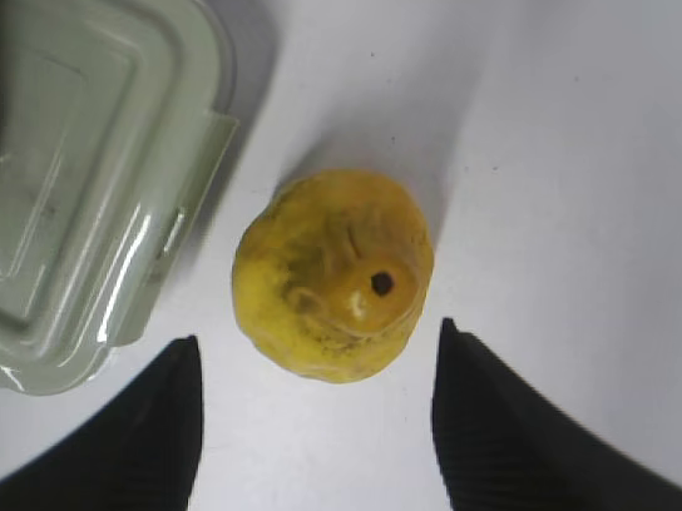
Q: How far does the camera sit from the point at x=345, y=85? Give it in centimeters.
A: 23.2cm, roughly.
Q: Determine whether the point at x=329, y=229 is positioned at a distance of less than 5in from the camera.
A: No.
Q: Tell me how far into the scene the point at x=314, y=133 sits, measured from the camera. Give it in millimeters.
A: Roughly 236mm from the viewpoint.
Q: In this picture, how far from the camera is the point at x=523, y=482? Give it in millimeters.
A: Maybe 79mm.
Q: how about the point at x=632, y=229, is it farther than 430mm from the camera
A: No.
